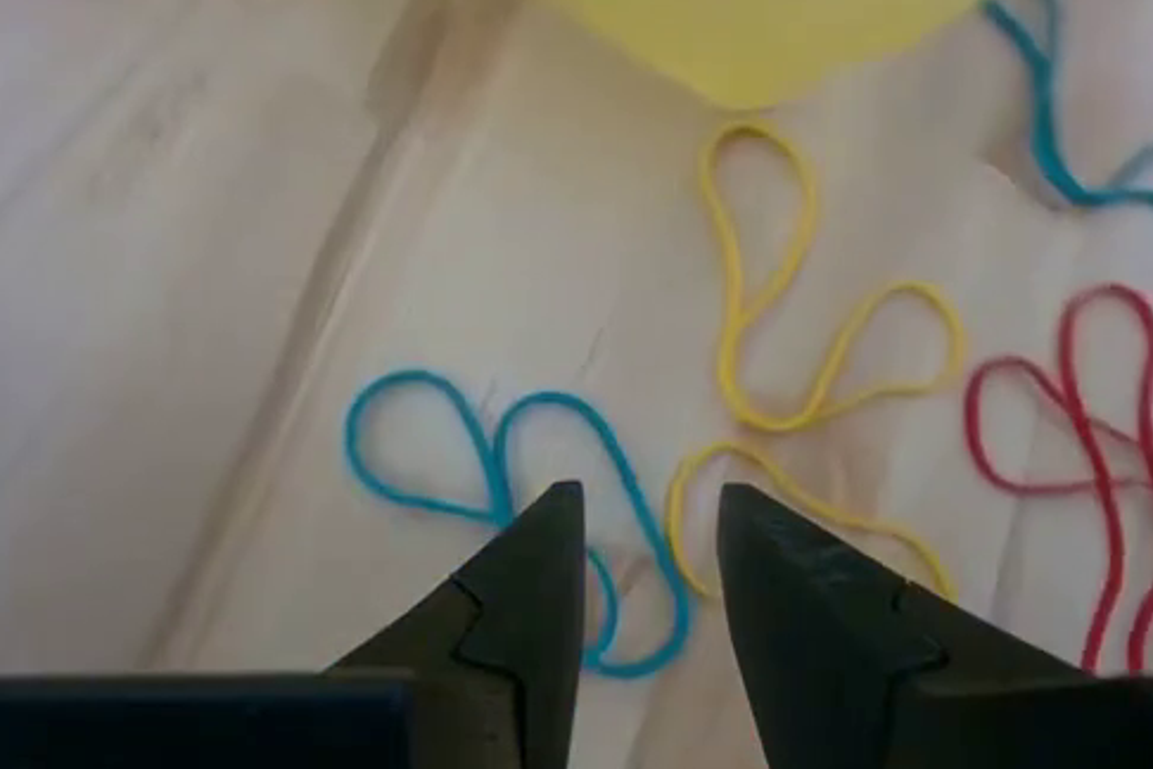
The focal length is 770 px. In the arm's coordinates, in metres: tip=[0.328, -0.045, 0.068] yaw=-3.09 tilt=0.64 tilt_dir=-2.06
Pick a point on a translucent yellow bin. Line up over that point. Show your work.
Translucent yellow bin: pixel (739, 17)
Going straight down, the gripper lands at: (530, 522)
Gap right in the picture ≈ 0.030 m
Gap up in the picture ≈ 0.101 m
Picture right, in the arm's axes = (cos(yaw), sin(yaw)) = (cos(-3.09), sin(-3.09)) = (-0.999, -0.052)
Picture up, in the arm's axes = (-sin(yaw), cos(yaw)) = (0.052, -0.999)
Move = gap right * picture right + gap up * picture up = 0.030 * (-0.999, -0.052) + 0.101 * (0.052, -0.999) = (-0.025, -0.102) m
New position = tip + move = (0.328, -0.045) + (-0.025, -0.102) = (0.303, -0.147) m
Length of the move = sqrt((-0.025)^2 + (-0.102)^2) = 0.105 m
Already lined up (within 0.02 m)? 0.105 >= 0.02, so no
